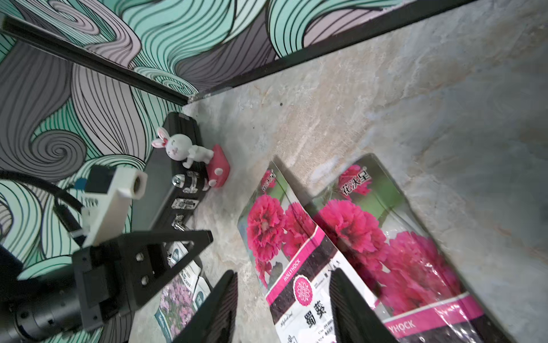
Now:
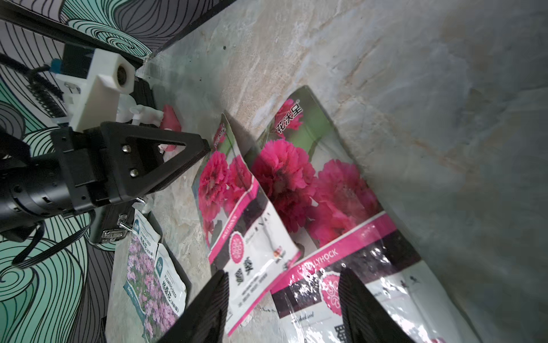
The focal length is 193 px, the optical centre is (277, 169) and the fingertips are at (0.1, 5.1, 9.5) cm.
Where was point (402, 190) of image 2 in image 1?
[486, 273]
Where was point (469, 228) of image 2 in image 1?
out of view
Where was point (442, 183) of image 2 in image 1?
[533, 275]
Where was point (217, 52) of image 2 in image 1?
[272, 107]
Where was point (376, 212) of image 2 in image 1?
[460, 292]
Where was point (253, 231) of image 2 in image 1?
[323, 277]
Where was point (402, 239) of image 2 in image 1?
[492, 326]
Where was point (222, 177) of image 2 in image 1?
[277, 221]
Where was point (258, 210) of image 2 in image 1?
[324, 258]
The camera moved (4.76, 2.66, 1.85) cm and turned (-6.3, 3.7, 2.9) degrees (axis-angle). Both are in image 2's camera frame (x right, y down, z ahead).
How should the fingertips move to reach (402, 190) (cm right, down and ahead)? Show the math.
Same point in image 1: (486, 273)
Lens distortion: small
Without the rotation = (486, 273) rotated by (6.3, -3.7, -2.9) degrees = (456, 233)
Shift in x = 456 − 402 = 54 px
Pixels from centre = 456 − 277 = 179 px
Depth = (focal length × move right − pixels from centre × move ahead) ÷ shift = (193 × 4.76 − 179 × 1.85) ÷ 54 = (918.68 − 331.15) ÷ 54 = 587.53 ÷ 54 = 10.9 cm
Right of the camera = (x − centre x) × depth ÷ focal length = (402 − 277) × 10.9 ÷ 193 = 7.1 cm
Down from the camera = (y − centre y) × depth ÷ focal length = (190 − 169) × 10.9 ÷ 193 = 1.2 cm
From the fingertips = (right, down, depth) − fingertips = (7.1, 1.2, 10.9) − (0.1, 5.1, 9.5) = (7.0, -3.9, 1.4) cm
Is that point where the fingertips would close? no
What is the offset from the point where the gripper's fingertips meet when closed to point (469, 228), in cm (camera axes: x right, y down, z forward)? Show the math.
Same point in image 1: out of view, so can't triangulate
Depth by eye ≈ 8.8 cm
Right of the camera ≈ 8.8 cm
Down from the camera ≈ 2.5 cm
From the fingertips = (right, down, depth) − fingertips = (8.8, 2.5, 8.8) − (0.1, 5.1, 9.5) = (8.7, -2.6, -0.7) cm
Is that point where the fingertips would close? no
